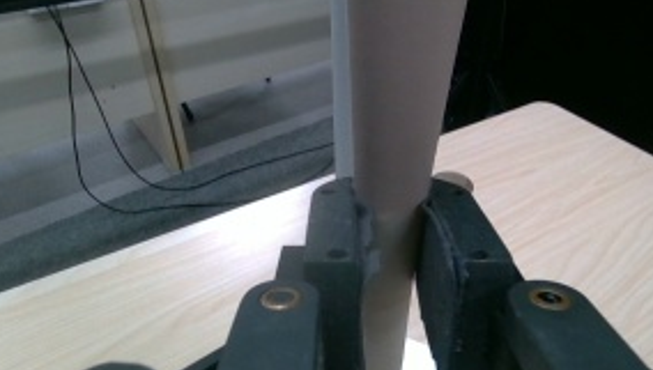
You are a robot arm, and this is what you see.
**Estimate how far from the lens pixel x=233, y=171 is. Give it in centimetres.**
164.0 centimetres.

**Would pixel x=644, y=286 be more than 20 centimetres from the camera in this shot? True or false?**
True.

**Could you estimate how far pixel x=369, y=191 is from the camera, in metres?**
0.092 metres.

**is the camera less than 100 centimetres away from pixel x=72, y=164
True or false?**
False.

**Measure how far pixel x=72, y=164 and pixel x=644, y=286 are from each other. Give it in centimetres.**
166.3 centimetres.

